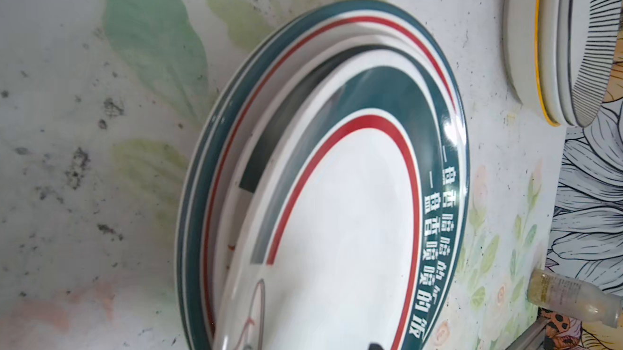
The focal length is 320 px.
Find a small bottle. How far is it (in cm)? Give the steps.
Location: (572, 299)
Edges: (569, 316), (580, 280)
Span in the image = sqrt((580 - 569)^2 + (316 - 280)^2) = 38 px
Physical span ≈ 4.8 cm
Distance from the camera = focal length * physical span / span in the image = 320 * 4.8 / 38 = 40.4 cm
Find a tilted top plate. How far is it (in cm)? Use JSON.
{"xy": [346, 231], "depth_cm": 13.8}
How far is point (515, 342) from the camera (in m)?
0.473
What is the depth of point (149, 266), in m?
0.122
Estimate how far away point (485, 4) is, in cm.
27.1
